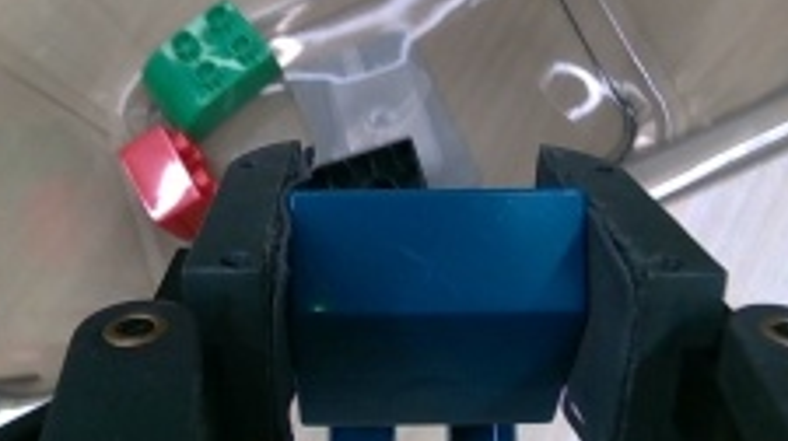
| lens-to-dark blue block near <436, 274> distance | 88 millimetres. |
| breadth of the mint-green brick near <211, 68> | 45 millimetres. |
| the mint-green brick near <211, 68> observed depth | 280 millimetres. |
